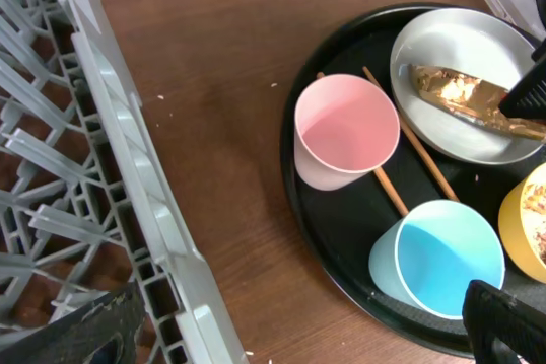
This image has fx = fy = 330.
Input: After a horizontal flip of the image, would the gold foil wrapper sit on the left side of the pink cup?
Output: yes
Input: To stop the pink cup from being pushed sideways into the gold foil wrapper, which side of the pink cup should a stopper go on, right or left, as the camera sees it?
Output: right
